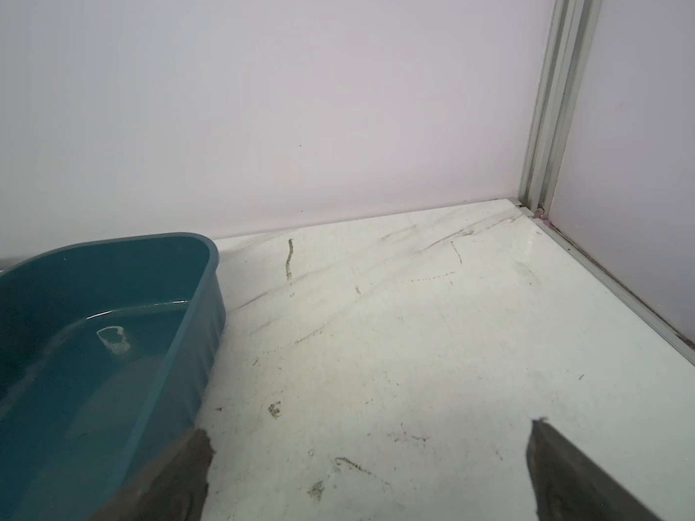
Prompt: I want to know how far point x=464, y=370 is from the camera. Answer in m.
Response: The depth is 0.228 m.

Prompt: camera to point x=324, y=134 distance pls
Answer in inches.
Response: I'd say 15.0 in.

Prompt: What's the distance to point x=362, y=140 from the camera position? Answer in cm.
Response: That's 39.1 cm.

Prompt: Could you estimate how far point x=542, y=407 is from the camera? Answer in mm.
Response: It's 202 mm away.

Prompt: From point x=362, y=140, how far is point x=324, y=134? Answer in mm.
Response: ~45 mm

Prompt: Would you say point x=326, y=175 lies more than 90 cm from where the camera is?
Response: No

